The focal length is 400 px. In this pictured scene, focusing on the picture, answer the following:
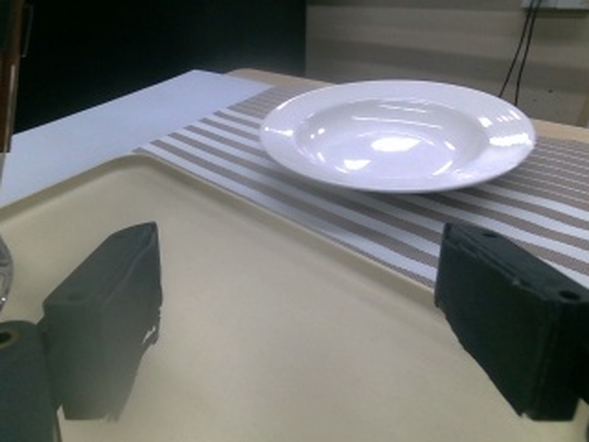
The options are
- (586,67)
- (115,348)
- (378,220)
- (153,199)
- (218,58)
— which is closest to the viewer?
(115,348)

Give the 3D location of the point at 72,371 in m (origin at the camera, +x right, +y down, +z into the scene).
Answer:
(-0.037, 0.025, 0.064)

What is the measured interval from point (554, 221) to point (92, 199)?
34.4 cm

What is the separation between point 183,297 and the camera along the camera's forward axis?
0.23 metres

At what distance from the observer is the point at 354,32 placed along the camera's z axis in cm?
150.9

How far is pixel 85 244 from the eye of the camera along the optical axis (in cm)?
27.7

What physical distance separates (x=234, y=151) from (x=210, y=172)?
0.133 ft

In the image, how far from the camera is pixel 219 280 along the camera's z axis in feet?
0.79

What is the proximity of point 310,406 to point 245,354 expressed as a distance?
4.1 cm

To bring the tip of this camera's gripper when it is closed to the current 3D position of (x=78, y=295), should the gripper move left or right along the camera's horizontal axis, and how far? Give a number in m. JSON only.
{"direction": "left", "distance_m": 0.035}

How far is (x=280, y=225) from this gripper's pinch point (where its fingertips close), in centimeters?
16.0

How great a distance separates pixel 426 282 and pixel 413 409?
0.267 ft

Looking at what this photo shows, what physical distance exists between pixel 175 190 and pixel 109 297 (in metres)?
0.28

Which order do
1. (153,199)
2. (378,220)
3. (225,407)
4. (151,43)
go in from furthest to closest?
(151,43)
(153,199)
(378,220)
(225,407)

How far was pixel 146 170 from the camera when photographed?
0.36 metres

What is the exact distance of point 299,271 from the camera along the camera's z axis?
0.24m

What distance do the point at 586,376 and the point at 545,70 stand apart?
149.6 centimetres

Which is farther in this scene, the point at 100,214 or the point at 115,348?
the point at 100,214

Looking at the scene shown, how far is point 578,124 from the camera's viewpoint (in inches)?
51.54

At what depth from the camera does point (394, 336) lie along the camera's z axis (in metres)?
0.20

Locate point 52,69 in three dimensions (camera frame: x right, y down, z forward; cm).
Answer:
(-42.3, -26.6, 66.3)

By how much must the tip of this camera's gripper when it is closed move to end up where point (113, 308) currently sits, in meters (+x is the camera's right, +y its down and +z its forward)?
(-0.031, 0.009, -0.047)

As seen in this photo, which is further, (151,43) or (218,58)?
(218,58)

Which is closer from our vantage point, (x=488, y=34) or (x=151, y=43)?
(x=151, y=43)

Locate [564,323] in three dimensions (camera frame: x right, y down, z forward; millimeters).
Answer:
(42, 16, 66)

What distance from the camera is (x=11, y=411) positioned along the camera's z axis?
0.145ft

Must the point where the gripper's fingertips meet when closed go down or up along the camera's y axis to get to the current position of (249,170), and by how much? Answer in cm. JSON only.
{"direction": "up", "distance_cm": 5.2}
